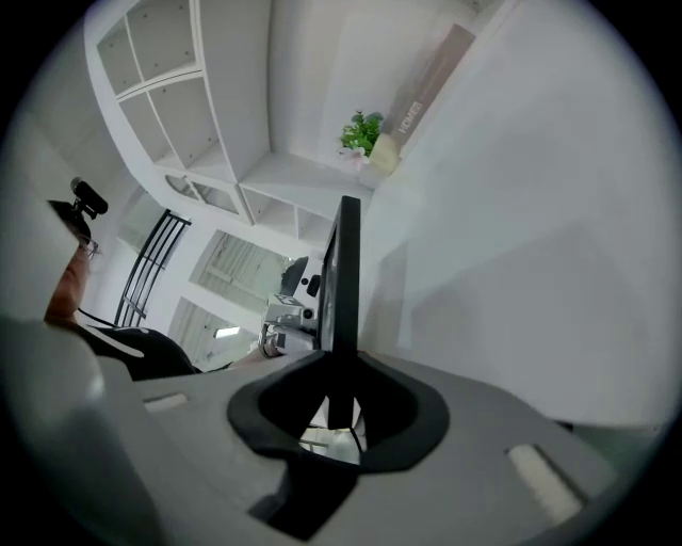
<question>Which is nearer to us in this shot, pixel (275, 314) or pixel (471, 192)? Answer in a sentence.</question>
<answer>Of pixel (275, 314) and pixel (471, 192), nearest the camera position is pixel (471, 192).</answer>
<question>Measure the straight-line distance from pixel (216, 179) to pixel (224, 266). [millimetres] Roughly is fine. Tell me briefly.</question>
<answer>The distance separating pixel (216, 179) and pixel (224, 266) is roughly 2541 millimeters.</answer>
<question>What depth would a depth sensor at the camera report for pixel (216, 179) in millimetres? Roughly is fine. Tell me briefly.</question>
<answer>Pixel (216, 179) lies at roughly 498 millimeters from the camera.</answer>
